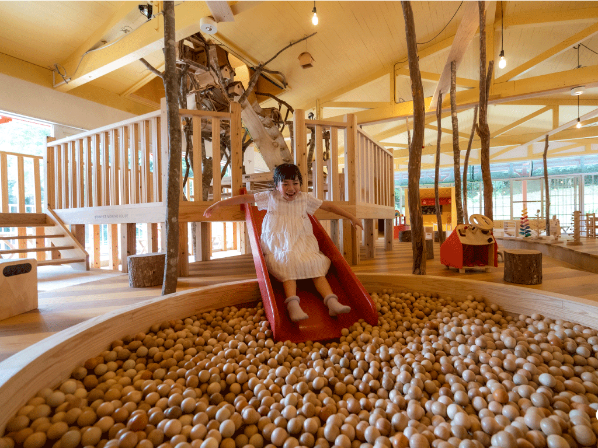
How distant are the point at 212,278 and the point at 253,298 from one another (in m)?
0.54

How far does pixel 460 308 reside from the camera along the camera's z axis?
5.10ft

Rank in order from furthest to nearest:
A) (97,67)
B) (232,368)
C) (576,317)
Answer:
(97,67)
(576,317)
(232,368)

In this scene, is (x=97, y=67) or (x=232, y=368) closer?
(x=232, y=368)

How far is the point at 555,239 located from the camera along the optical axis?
193 inches

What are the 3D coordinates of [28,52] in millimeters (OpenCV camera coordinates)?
(-3346, -2131, 3998)

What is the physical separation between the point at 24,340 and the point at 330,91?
254 inches

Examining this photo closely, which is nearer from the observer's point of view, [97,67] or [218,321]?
[218,321]

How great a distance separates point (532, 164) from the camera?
11.3m

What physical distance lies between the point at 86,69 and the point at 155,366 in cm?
431

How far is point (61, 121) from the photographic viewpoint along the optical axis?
4511 mm

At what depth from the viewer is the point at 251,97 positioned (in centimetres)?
384

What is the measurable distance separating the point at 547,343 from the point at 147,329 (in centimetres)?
160

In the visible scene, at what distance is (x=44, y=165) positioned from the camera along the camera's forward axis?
3735 millimetres

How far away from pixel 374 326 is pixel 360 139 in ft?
6.41

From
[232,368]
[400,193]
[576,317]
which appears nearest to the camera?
[232,368]

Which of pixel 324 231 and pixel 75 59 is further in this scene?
pixel 75 59

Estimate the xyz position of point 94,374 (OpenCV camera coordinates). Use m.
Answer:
(-0.67, 0.50, 1.06)

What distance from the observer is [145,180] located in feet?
8.41

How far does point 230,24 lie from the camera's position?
424cm

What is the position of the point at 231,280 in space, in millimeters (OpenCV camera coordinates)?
(-439, 374, 2061)

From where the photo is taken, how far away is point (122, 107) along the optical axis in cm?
532

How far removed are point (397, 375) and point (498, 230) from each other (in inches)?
463
